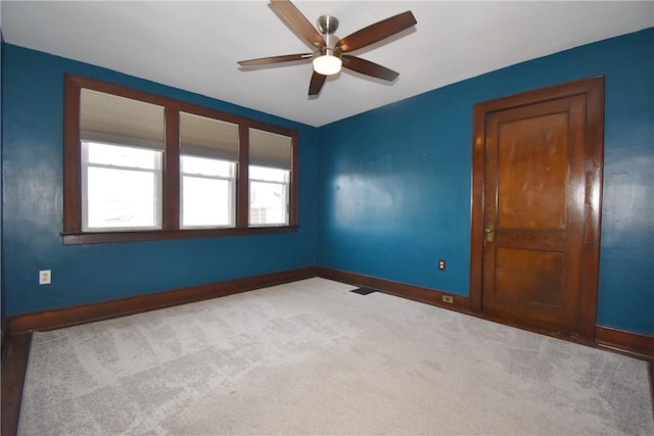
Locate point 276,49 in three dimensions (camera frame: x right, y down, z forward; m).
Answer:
(-0.47, -1.55, 2.62)

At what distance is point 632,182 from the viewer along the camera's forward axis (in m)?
2.30

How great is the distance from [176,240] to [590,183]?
4.31 meters

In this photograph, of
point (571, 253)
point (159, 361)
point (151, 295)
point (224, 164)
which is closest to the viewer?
point (159, 361)

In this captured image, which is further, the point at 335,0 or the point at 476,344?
the point at 476,344

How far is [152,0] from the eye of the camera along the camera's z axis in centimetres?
202

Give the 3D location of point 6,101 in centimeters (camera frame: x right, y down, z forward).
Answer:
(-286, -104, 253)

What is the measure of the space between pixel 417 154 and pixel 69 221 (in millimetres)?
3916

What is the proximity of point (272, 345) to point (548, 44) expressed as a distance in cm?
355

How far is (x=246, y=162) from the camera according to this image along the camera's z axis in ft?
13.6

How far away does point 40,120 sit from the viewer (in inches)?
105

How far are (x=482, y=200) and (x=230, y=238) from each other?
127 inches

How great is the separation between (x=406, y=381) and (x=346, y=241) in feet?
9.24

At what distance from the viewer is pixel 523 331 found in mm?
2715

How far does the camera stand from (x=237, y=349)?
2301 millimetres

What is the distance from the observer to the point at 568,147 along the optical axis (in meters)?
2.60

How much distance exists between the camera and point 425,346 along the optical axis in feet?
7.80

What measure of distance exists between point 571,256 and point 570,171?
2.56 ft

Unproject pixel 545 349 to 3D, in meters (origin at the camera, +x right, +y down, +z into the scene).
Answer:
(1.80, 1.09, 2.34)

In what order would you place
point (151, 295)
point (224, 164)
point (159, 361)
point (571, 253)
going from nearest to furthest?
1. point (159, 361)
2. point (571, 253)
3. point (151, 295)
4. point (224, 164)

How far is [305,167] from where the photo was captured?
4938 millimetres

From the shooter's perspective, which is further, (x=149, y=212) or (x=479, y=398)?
(x=149, y=212)

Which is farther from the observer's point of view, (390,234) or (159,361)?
(390,234)
